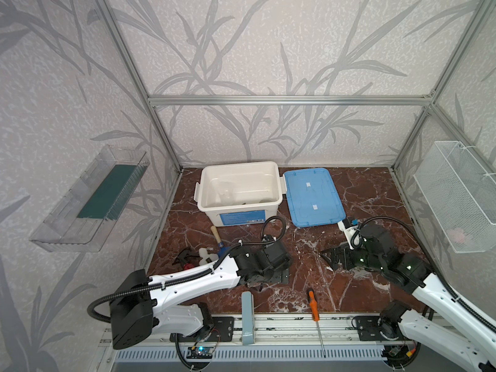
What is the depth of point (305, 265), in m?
0.90
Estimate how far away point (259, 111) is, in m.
1.03
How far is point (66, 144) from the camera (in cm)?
61.8
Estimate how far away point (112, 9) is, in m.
0.73
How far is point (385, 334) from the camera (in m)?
0.72
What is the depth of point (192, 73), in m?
0.90
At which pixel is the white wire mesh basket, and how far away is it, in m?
(479, 217), 0.624 m
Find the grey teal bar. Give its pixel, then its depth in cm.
(248, 298), 76.1 cm
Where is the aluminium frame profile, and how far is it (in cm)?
(156, 100), 95.7 cm
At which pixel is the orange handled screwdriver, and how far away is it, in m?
(312, 296), 0.793 m
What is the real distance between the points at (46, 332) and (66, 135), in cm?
50.0
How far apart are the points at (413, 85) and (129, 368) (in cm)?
143.4
